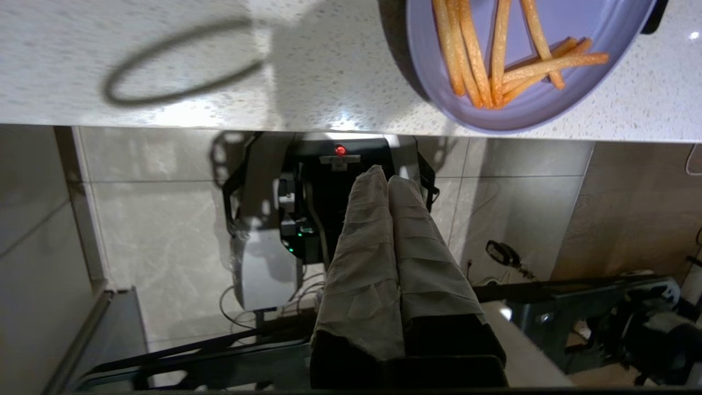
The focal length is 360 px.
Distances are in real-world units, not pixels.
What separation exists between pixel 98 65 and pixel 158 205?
1.04 metres

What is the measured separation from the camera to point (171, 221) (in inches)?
46.78

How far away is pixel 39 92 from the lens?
0.22 m

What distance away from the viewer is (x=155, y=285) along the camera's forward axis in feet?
4.17

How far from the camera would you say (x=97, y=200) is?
1102 millimetres

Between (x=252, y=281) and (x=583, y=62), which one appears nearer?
(x=583, y=62)

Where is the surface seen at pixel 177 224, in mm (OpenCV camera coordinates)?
(-581, 85, 1199)

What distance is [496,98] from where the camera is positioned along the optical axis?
0.30 m

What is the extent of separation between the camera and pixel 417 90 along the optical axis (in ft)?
0.95

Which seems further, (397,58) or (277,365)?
(277,365)

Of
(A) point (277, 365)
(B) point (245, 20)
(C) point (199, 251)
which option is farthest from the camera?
(C) point (199, 251)

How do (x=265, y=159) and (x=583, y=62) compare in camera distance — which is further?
(x=265, y=159)

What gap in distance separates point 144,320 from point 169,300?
125mm

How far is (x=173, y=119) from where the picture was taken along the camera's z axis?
0.823 ft

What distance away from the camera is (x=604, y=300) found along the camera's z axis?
1.588 ft

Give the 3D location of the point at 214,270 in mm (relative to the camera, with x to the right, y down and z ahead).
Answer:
(-496, 259, 1300)

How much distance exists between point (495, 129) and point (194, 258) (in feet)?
3.96

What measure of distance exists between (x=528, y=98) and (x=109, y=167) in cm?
115.4

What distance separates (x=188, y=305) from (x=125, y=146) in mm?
624

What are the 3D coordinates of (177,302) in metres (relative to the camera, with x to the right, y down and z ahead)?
(-0.640, 0.384, 1.318)

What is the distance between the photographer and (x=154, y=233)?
3.916ft

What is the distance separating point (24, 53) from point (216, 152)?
3.112ft

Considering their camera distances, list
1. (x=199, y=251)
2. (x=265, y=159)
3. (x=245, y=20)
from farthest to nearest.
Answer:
(x=199, y=251) > (x=265, y=159) > (x=245, y=20)
